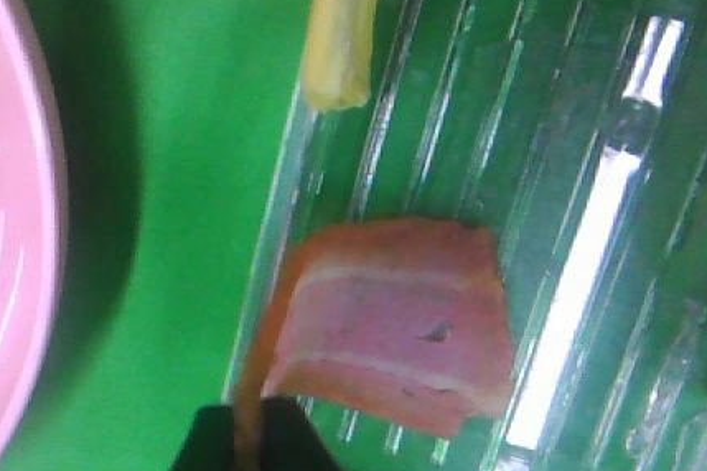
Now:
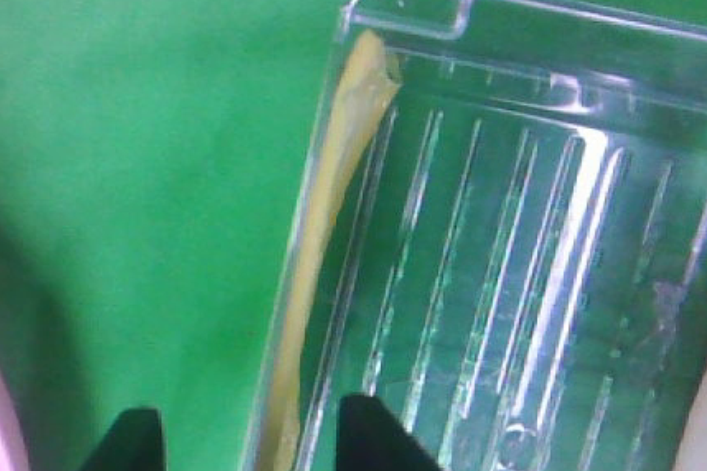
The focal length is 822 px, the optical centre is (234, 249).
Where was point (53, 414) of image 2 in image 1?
[88, 84]
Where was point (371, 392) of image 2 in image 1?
[458, 57]
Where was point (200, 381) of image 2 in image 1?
[256, 44]
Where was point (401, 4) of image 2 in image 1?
out of view
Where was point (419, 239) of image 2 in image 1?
out of view
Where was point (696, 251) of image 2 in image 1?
out of view
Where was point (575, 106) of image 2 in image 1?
out of view
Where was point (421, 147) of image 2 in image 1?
out of view
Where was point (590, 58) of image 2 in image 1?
out of view
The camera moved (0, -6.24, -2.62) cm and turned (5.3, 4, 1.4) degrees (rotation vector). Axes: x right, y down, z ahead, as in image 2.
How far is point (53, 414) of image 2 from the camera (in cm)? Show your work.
Match in image 1: (88, 84)
Lens distortion: small
Without the rotation = (88, 84) rotated by (-5.3, -4, -1.4) degrees = (27, 164)
Shift in y = 164 - 414 = -250 px
Pixels from centre = 164 - 249 = -85 px
Depth = (focal length * move down - pixels from centre * move ahead) / shift = (822 * (-6.24) - (-85) * (-2.62)) / (-250) = (-5129.28 - 222.7) / (-250) = -5351.98 / (-250) = 21.4 cm
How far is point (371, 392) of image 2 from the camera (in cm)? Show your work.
Match in image 1: (458, 57)
Lens distortion: small
Without the rotation = (458, 57) rotated by (-5.3, -4, -1.4) degrees = (390, 134)
Shift in y = 134 - 392 = -258 px
Pixels from centre = 134 - 249 = -115 px
Depth = (focal length * move down - pixels from centre * move ahead) / shift = (822 * (-6.24) - (-115) * (-2.62)) / (-258) = (-5129.28 - 301.3) / (-258) = -5430.58 / (-258) = 21.0 cm
